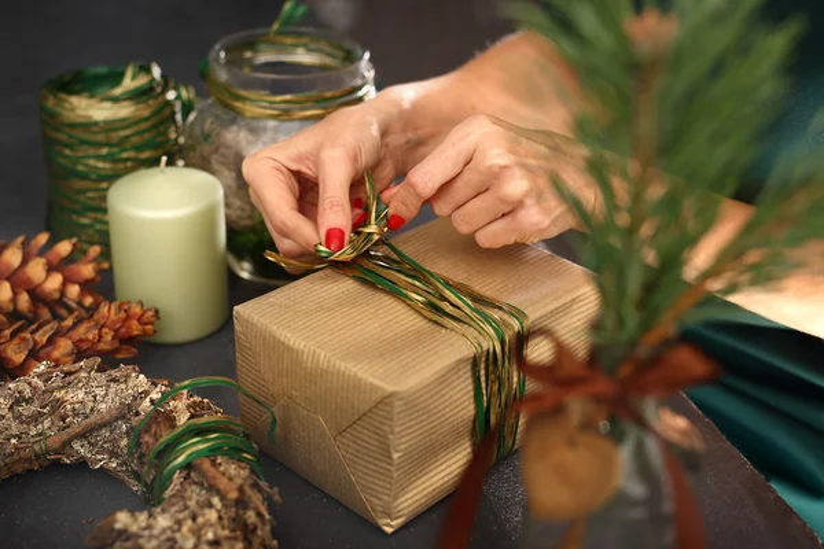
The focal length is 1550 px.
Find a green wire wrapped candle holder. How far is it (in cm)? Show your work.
Pixel: (105, 139)
Edges: (50, 229), (151, 63)
Span in pixels = sqrt((151 - 50)**2 + (229 - 63)**2) = 194 px
True span ~ 12.6 cm
Depth = focal length * true span / span in pixels = 1550 * 12.6 / 194 = 100.7 cm
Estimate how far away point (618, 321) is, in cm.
62.2
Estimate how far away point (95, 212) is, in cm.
101.6
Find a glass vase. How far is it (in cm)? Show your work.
Pixel: (267, 115)
Edges: (228, 261), (302, 28)
Span in pixels = sqrt((302 - 228)**2 + (261 - 28)**2) = 244 px
True span ~ 15.6 cm
Depth = focal length * true span / span in pixels = 1550 * 15.6 / 244 = 99.1 cm
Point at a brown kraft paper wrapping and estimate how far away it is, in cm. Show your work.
Pixel: (389, 371)
Edges: (260, 442), (578, 266)
Span in pixels = sqrt((578 - 260)**2 + (442 - 266)**2) = 363 px
True span ~ 18.5 cm
Depth = focal length * true span / span in pixels = 1550 * 18.5 / 363 = 79.0 cm
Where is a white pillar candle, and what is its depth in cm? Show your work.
Pixel: (170, 249)
Edges: (154, 168), (191, 339)
Span in pixels = sqrt((191 - 154)**2 + (339 - 168)**2) = 175 px
True span ~ 10.5 cm
Depth = focal length * true span / span in pixels = 1550 * 10.5 / 175 = 93.0 cm
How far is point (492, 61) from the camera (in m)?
1.08
